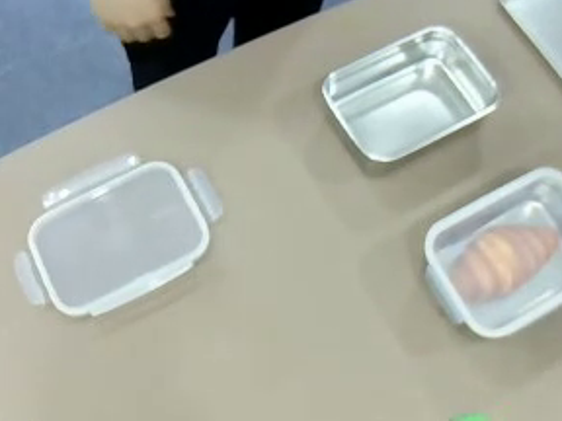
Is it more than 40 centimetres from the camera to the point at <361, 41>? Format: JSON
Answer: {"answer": true}
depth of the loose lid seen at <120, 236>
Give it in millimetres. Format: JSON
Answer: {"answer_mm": 758}
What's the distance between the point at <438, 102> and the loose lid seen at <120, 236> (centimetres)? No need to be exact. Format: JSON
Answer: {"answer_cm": 41}
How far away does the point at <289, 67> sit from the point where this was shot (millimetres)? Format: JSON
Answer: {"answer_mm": 852}
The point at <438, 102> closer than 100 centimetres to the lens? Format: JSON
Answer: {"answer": true}
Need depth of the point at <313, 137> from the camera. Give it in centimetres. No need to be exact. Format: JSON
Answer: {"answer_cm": 81}
